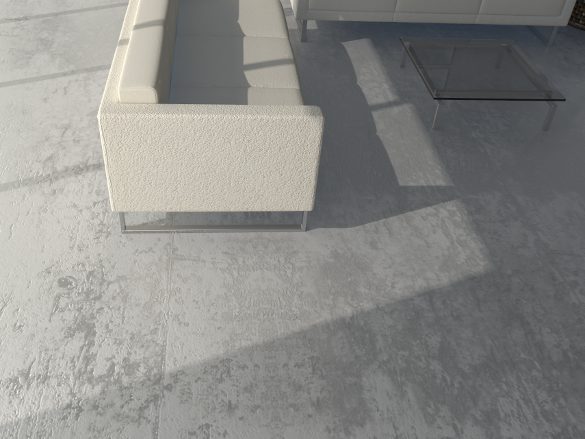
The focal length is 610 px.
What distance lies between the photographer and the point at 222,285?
2.31 m

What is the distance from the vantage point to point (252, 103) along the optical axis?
2.65 metres

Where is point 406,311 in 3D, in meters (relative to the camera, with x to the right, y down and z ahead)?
(0.43, 0.34, 2.29)

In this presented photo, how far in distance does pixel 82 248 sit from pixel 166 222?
36 cm

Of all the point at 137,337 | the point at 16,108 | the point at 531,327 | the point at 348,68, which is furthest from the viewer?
the point at 348,68

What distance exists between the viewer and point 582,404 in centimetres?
203

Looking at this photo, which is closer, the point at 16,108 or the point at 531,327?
the point at 531,327

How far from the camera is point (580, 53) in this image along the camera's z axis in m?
4.28

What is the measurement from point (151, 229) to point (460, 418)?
1.39 m

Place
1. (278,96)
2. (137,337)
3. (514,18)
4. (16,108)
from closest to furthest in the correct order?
(137,337)
(278,96)
(16,108)
(514,18)

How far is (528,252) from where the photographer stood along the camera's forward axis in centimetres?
260

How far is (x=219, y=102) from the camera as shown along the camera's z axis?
2630 mm

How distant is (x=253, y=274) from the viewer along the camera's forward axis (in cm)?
238

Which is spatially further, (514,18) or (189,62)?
(514,18)

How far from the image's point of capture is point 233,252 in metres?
2.46

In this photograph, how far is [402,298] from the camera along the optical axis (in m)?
2.34

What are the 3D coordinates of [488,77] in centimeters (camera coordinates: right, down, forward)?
(110, -80, 345)

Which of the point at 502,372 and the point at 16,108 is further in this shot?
the point at 16,108

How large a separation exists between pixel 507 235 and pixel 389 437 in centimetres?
119

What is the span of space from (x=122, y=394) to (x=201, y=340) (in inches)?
12.8

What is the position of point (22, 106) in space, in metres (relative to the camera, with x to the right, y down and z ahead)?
(-1.44, -0.61, 3.21)

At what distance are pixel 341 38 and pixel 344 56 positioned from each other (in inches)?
11.6

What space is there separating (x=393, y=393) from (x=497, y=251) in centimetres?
91
